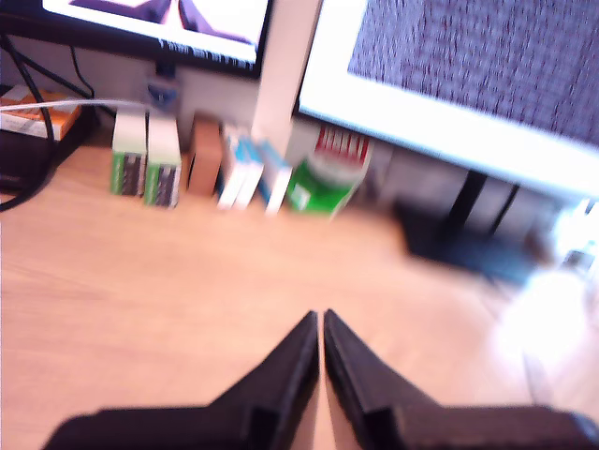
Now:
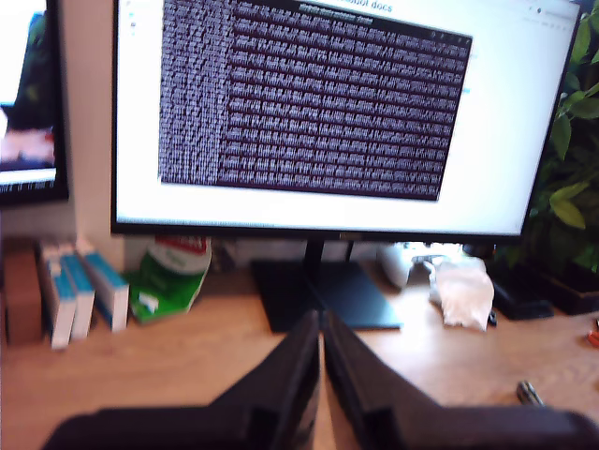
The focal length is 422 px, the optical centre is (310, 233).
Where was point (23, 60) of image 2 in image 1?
out of view
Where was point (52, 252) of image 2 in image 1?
[233, 130]
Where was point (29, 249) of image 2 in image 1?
[215, 123]
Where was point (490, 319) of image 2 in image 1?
out of view
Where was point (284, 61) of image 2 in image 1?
out of view
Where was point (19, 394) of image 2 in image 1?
[189, 227]
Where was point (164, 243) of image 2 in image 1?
[324, 150]
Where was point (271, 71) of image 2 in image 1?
out of view
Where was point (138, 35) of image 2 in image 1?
out of view
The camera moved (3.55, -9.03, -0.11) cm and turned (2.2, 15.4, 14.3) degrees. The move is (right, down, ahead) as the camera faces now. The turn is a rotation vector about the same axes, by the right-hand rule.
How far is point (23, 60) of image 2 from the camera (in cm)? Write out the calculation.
In image 1: out of view, so can't triangulate
Depth by eye ≈ 42.1 cm
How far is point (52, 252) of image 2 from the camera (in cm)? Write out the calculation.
In image 1: (233, 130)
Lens distortion: small
Without the rotation = (233, 130) rotated by (-2.2, -15.4, -14.3) degrees = (85, 177)
Disparity in y = 177 - 252 = -75 px
Pixels from centre = 177 - 233 = -56 px
Depth = (focal length · move down - pixels from centre · move ahead) / disparity = (422 · (-9.03) - (-56) · (-0.11)) / (-75) = (-3810.66 - 6.16) / (-75) = -3816.82 / (-75) = 50.9 cm
